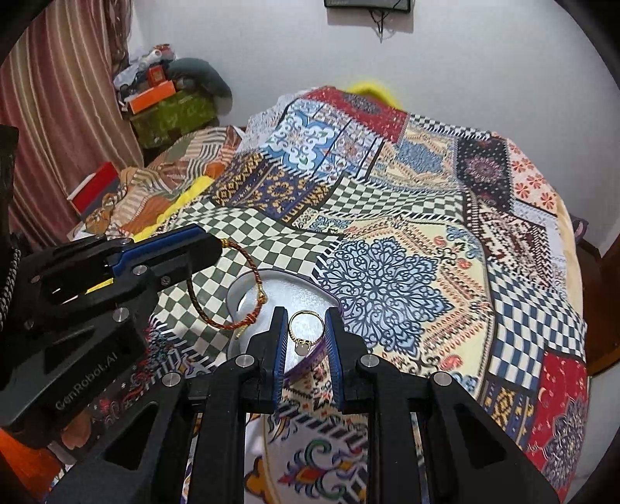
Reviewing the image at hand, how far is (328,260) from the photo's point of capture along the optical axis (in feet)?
0.773

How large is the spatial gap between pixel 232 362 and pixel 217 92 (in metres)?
1.661

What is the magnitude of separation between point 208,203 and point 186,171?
0.574m

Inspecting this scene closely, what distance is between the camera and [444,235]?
23.3 centimetres

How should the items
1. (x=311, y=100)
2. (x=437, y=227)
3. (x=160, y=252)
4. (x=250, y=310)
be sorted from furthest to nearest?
(x=311, y=100), (x=437, y=227), (x=250, y=310), (x=160, y=252)

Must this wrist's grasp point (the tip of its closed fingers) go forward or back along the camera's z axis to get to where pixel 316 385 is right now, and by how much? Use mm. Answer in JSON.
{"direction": "forward", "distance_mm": 42}

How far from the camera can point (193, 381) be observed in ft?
0.231

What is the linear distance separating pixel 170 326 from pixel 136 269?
6.12 inches

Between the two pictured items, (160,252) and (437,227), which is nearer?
(160,252)

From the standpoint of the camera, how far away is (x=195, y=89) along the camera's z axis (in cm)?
111.1

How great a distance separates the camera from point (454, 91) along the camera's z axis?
30.51 inches

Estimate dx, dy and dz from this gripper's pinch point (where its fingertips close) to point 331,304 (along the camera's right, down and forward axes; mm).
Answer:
(22, 1, 54)

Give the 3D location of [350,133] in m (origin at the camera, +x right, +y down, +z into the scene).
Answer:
(0.098, -0.247, 0.431)

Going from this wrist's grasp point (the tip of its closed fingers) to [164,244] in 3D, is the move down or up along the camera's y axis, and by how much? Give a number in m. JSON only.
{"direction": "up", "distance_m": 0.043}

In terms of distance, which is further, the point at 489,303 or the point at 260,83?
the point at 260,83

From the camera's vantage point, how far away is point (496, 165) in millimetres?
387

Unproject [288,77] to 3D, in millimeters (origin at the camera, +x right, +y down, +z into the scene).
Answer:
(-74, -1009, 1080)

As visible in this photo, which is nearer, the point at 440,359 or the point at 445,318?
the point at 440,359

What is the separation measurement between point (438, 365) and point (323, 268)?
13.8 cm

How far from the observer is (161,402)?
0.054m

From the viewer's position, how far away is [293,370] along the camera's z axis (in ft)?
0.525

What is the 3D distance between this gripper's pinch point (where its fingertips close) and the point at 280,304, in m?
0.073

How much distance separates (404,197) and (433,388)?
0.325m

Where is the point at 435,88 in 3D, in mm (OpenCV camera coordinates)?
(651, -820, 817)

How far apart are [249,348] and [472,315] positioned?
175mm

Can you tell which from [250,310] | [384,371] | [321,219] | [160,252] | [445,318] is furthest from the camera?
[321,219]

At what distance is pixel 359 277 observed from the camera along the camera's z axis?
219 millimetres
